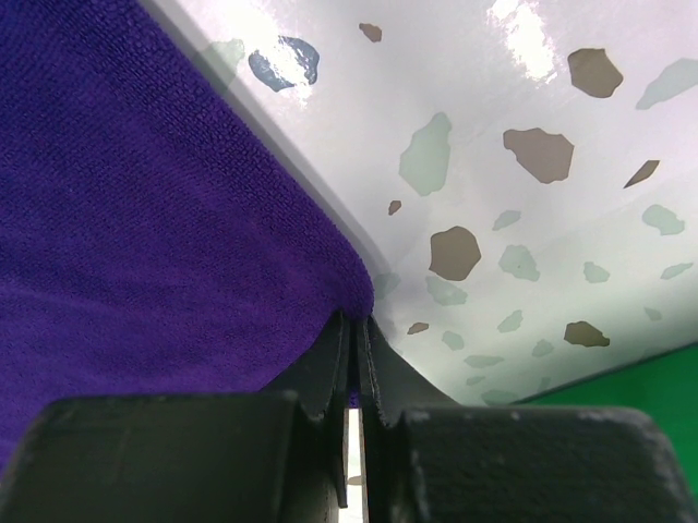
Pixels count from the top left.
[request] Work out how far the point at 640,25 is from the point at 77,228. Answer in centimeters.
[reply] ~15.1 centimeters
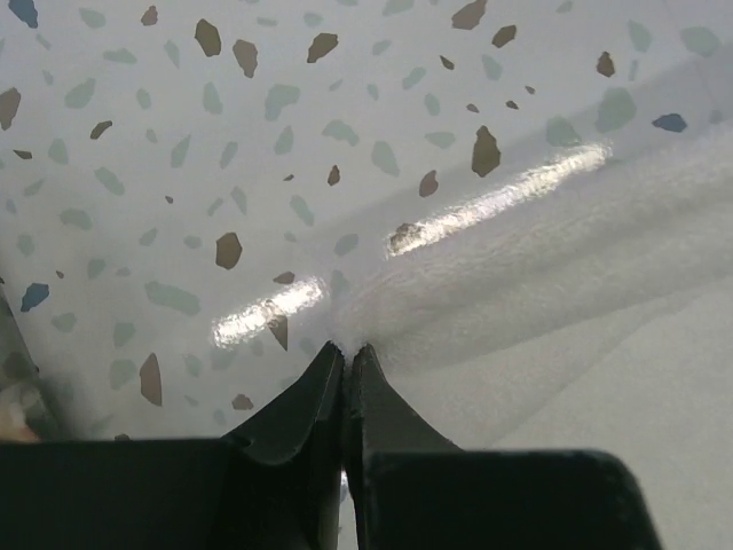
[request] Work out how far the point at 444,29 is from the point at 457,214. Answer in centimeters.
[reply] ~9.5 centimeters
